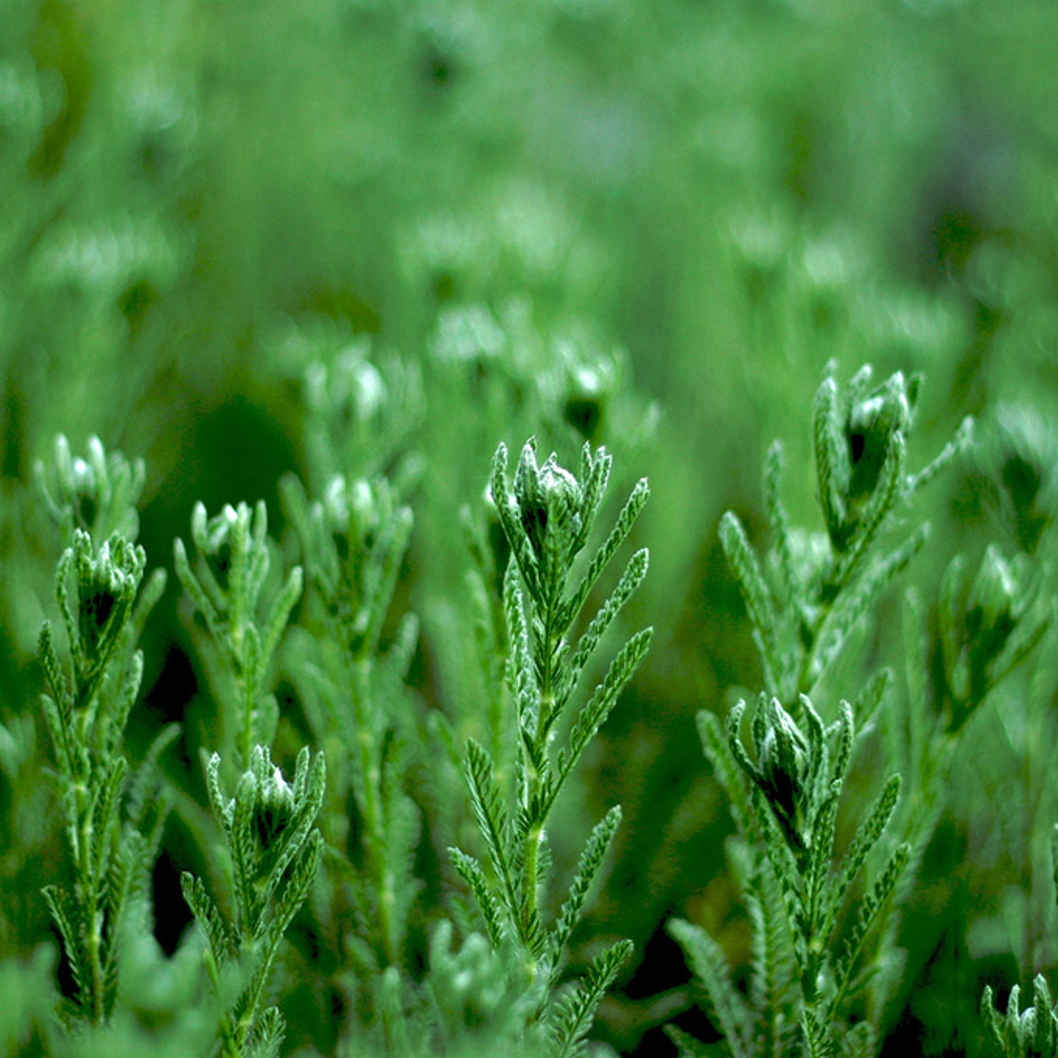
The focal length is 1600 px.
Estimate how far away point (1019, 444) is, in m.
0.35
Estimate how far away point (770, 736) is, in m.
0.27
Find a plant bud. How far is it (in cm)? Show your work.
Pixel: (783, 763)
Endpoints: (775, 699), (789, 825)
Apparent size = sqrt((789 - 775)^2 + (825 - 699)^2) = 127 px
Physical size: about 2.1 cm
Depth = focal length * physical size / apparent size = 1600 * 2.1 / 127 = 26.5 cm
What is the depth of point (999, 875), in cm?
37.4
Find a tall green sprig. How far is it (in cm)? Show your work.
Pixel: (540, 711)
Endpoints: (559, 464), (559, 1052)
Apparent size = 1052 - 464 = 588 px
Physical size: about 10.0 cm
Depth = focal length * physical size / apparent size = 1600 * 10.0 / 588 = 27.2 cm
